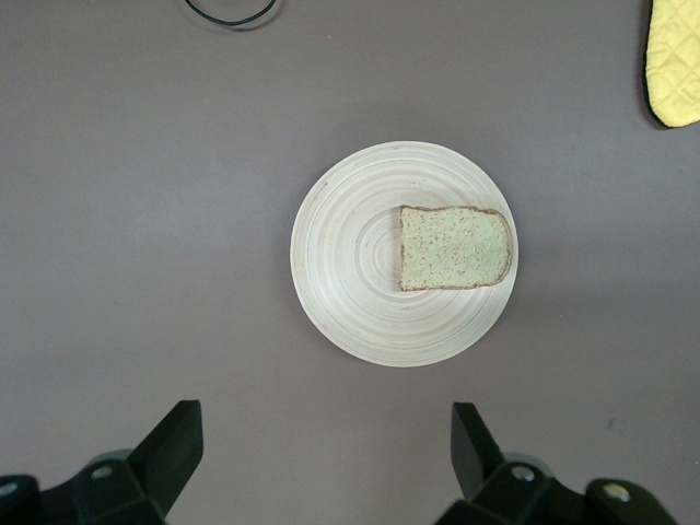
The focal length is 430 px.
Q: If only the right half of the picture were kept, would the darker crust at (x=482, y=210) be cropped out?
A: no
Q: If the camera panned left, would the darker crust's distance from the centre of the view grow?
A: yes
